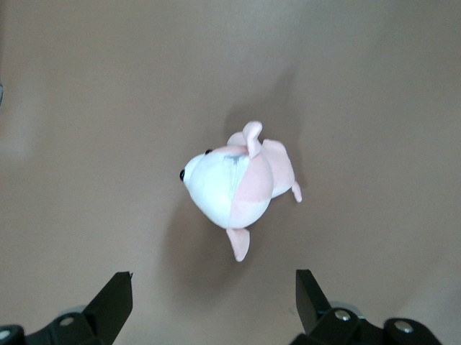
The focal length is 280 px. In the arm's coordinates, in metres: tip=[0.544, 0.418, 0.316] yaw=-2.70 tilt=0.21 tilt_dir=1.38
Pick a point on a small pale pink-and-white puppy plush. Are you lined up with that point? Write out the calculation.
Small pale pink-and-white puppy plush: at (233, 180)
Going straight down, the gripper lands at: (238, 189)
Gap right in the image ≈ -0.006 m
Gap up in the image ≈ 0.008 m
Image right, in the arm's axes = (cos(yaw), sin(yaw)) = (cos(-2.70), sin(-2.70)) = (-0.904, -0.427)
Image up, in the arm's axes = (-sin(yaw), cos(yaw)) = (0.427, -0.904)
Move = gap right · image right + gap up · image up = -0.006 · (-0.904, -0.427) + 0.008 · (0.427, -0.904) = (0.009, -0.005) m
Goal = tip + move = (0.544, 0.418) + (0.009, -0.005) = (0.553, 0.413) m
Distance to move = √(0.009² + (-0.005)²) = 0.010 m
Lined up (within 0.02 m)? 0.010 < 0.02, so yes
